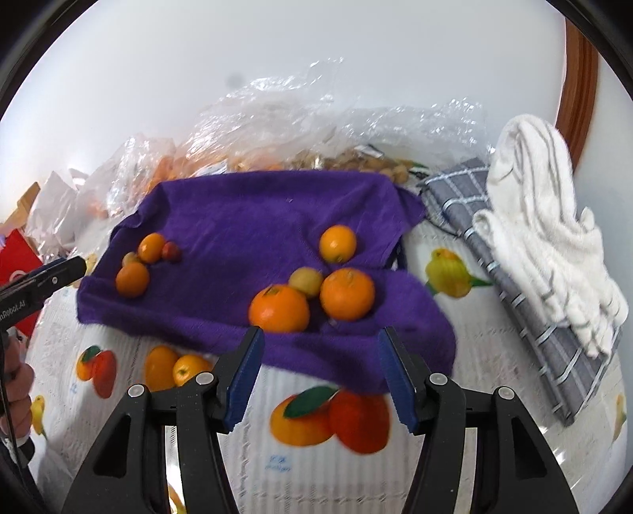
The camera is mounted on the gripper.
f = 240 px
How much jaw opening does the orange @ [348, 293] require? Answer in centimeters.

Maybe 4.0 cm.

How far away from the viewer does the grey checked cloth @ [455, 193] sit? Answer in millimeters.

It's about 241 mm away.

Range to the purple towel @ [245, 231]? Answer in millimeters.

The camera is 259 mm from the purple towel @ [245, 231].

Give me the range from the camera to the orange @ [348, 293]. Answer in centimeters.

Looks like 17.3 cm.

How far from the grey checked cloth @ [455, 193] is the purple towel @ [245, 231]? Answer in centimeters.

About 24.5 cm, straight-line.

